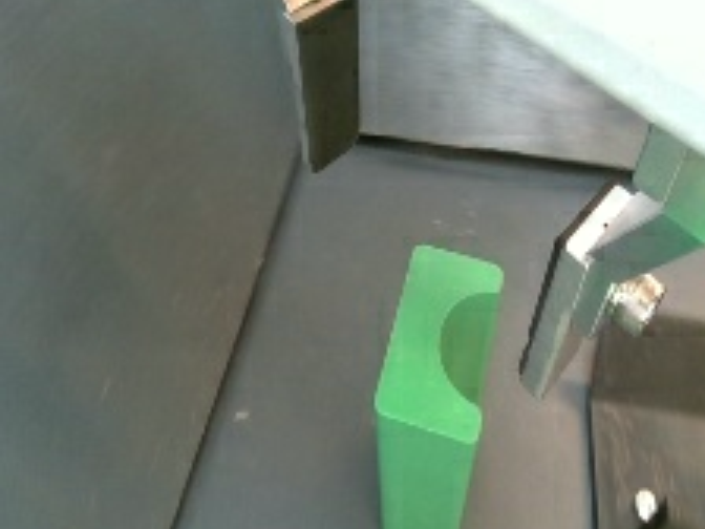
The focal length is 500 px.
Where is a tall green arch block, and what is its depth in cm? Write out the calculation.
Pixel: (435, 369)
Edge pixels: (375, 397), (478, 412)
Apparent size = sqrt((478 - 375)^2 + (412 - 397)^2) = 104 px
Real size: about 3.4 cm
Depth = focal length * real size / apparent size = 500 * 3.4 / 104 = 16.3 cm
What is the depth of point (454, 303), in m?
0.18
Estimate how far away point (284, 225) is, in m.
0.34
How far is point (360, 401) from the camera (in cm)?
27.9
